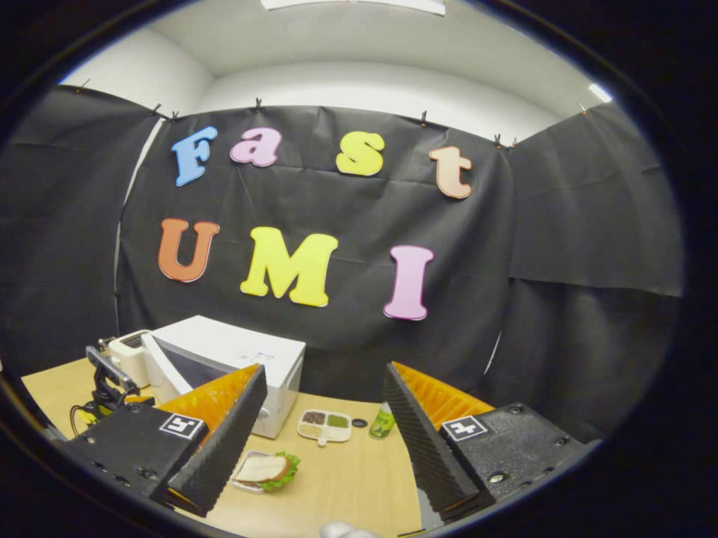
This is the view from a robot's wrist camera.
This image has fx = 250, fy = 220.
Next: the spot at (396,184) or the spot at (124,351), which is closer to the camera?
spot at (124,351)
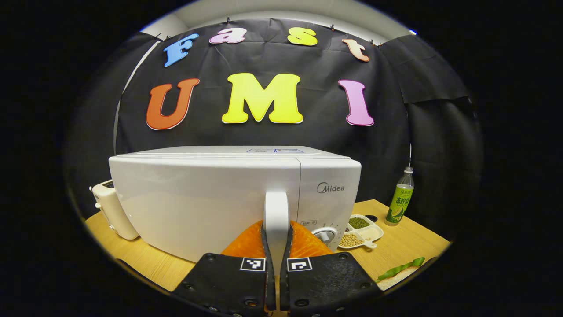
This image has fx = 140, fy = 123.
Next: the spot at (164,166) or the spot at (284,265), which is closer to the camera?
spot at (284,265)
